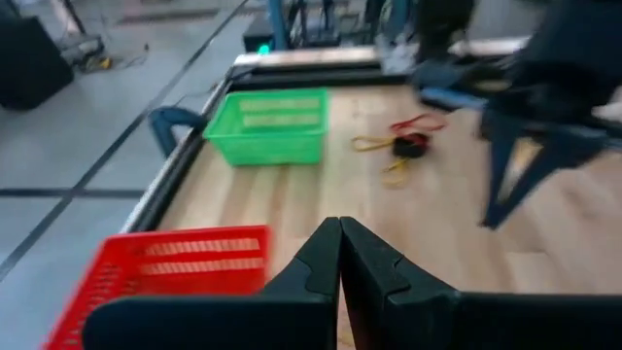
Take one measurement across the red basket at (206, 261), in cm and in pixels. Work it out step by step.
Real size: about 15.5 cm
Edges: (72, 300), (267, 237)
Apparent size = sqrt((267 - 72)^2 + (300 - 237)^2) = 205 px
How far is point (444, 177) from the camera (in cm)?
37.7
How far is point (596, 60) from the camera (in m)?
0.166
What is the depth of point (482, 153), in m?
0.402
